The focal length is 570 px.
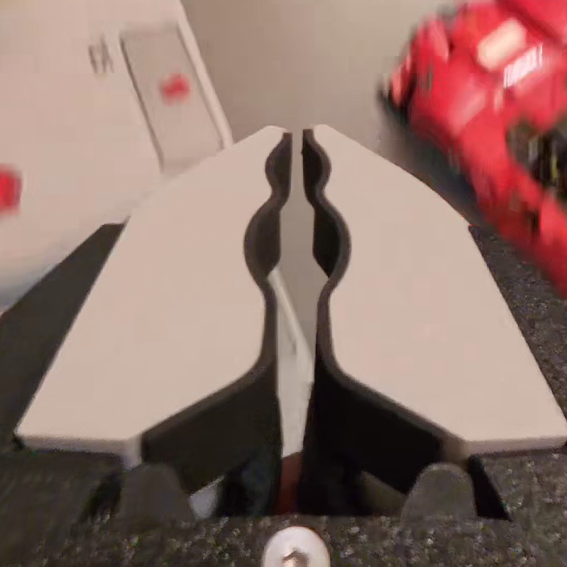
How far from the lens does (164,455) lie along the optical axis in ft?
0.232

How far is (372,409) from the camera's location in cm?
7.2

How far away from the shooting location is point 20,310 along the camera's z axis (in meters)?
0.083

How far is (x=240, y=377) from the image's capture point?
0.074m

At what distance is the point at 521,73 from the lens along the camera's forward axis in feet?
0.543
